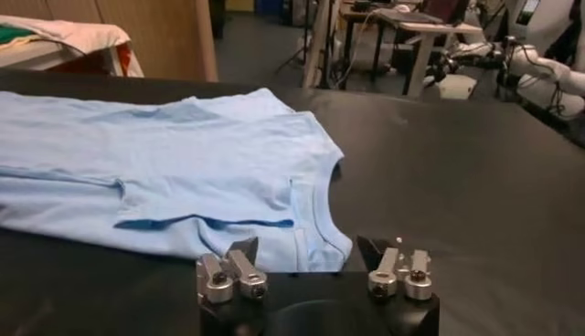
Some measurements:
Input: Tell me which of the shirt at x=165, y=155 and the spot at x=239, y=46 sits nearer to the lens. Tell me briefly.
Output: Looks like the shirt at x=165, y=155.
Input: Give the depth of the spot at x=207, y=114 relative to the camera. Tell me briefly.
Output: Approximately 46.7 cm.
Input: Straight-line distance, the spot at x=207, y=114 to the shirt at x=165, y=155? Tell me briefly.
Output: Straight line: 11.3 cm.
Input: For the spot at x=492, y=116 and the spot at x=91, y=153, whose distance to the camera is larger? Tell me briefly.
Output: The spot at x=492, y=116, I'd say.
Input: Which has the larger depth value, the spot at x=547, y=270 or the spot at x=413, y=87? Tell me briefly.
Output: The spot at x=413, y=87, I'd say.
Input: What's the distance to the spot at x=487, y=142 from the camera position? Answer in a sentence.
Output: That's 44.5 cm.
